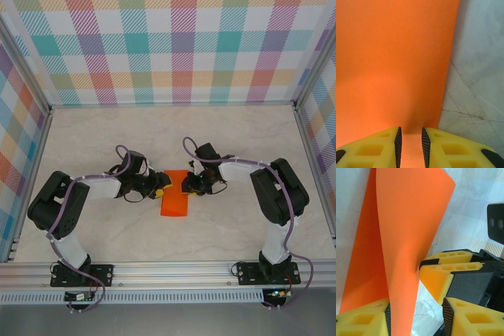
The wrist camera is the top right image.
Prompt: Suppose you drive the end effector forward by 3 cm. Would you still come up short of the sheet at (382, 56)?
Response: no

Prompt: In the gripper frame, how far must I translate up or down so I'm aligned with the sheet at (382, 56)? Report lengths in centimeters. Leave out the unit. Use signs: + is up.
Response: 4.7

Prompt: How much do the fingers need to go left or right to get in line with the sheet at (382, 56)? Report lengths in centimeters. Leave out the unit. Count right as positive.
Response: -1.8

